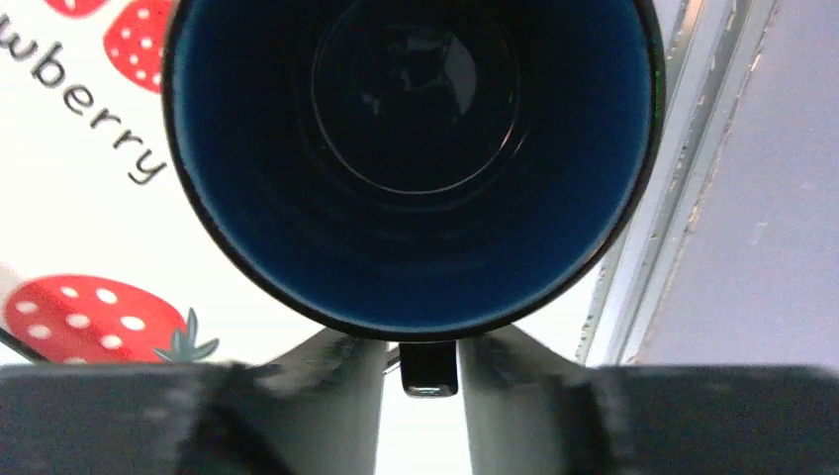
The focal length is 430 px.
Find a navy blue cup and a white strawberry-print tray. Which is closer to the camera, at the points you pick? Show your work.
Navy blue cup: pixel (415, 138), depth ≈ 14.0 cm
White strawberry-print tray: pixel (124, 289), depth ≈ 19.1 cm
Depths: 14.0 < 19.1
Answer: navy blue cup
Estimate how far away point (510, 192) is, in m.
0.12
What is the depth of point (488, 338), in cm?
9.1
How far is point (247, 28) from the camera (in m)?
0.09
